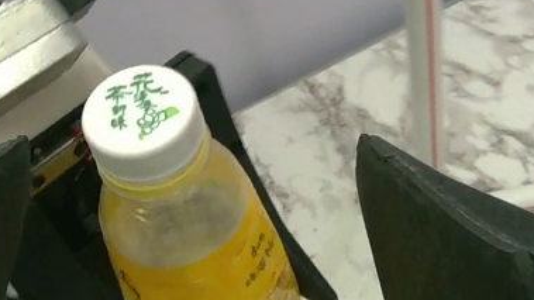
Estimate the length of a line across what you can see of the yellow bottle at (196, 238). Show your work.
Real size ≈ 5.2 cm
Opposite edges: (117, 278), (261, 206)
Size in pixels = sqrt((261 - 117)^2 + (278 - 206)^2) = 161 px
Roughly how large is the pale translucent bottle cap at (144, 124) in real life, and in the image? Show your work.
Real size ≈ 2.8 cm
Opposite edges: (90, 149), (197, 100)
Size in pixels = sqrt((197 - 90)^2 + (149 - 100)^2) = 118 px
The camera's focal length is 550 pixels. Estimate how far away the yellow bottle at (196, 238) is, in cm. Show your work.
Depth = focal length * real size / size in pixels = 550 * 5.2 / 161 = 17.8 cm
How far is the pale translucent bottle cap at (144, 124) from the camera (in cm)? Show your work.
Depth = focal length * real size / size in pixels = 550 * 2.8 / 118 = 13.1 cm
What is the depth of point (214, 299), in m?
0.18
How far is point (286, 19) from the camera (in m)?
0.78
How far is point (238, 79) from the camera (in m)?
0.80
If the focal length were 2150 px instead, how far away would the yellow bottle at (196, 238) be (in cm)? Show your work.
Depth = focal length * real size / size in pixels = 2150 * 5.2 / 161 = 69.4 cm
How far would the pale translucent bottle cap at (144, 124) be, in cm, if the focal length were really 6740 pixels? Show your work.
Depth = focal length * real size / size in pixels = 6740 * 2.8 / 118 = 159.9 cm
